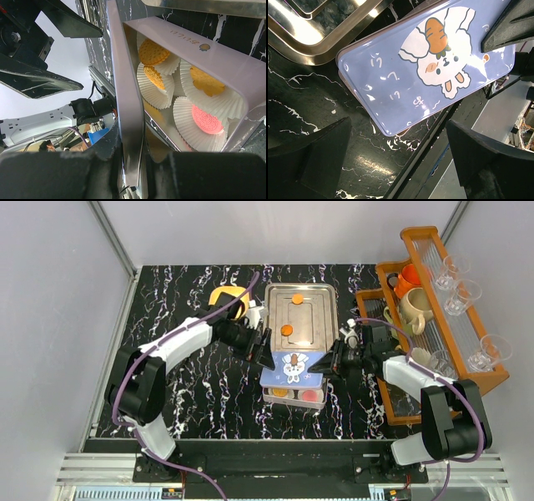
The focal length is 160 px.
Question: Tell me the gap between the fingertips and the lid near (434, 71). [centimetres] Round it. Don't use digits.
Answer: seven centimetres

